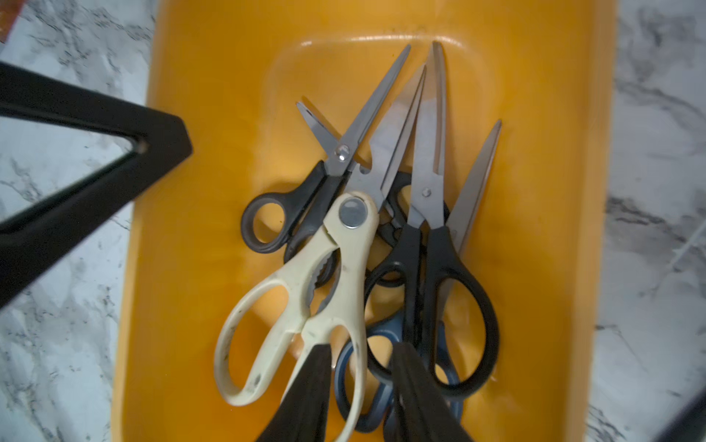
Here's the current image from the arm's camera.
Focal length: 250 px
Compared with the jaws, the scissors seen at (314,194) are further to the left in the image.
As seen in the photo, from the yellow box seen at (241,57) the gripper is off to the right.
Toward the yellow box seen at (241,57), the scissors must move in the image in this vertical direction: up.
